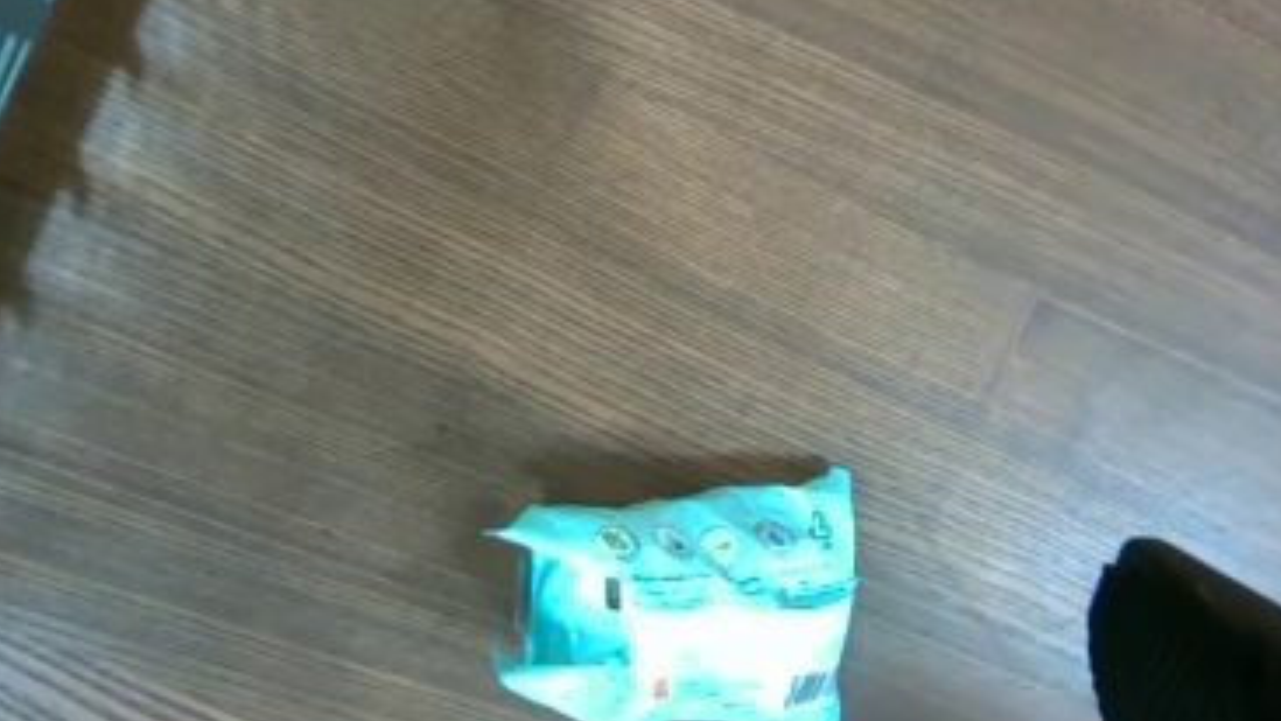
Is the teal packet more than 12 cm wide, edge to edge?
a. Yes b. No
b.
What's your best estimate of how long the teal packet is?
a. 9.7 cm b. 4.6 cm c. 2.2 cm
a.
